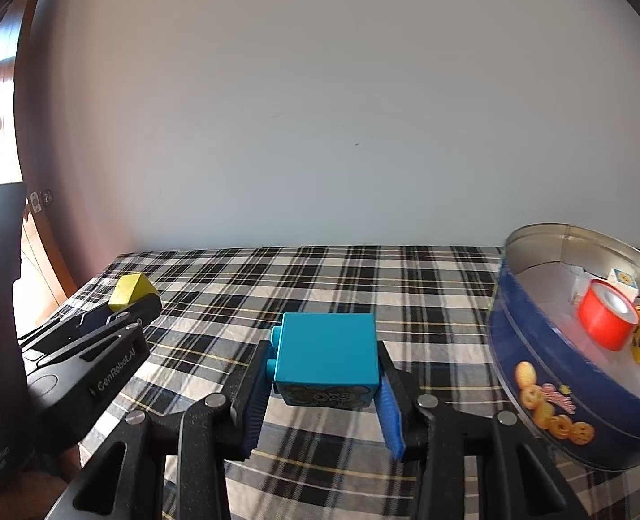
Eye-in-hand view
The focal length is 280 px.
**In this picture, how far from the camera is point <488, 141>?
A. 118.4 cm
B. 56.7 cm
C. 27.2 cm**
C

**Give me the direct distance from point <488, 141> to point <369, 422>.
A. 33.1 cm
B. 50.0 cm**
A

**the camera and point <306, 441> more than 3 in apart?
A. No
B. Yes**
B

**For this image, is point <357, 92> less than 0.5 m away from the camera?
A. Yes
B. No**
A

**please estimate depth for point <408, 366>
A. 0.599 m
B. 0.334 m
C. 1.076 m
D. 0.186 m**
D

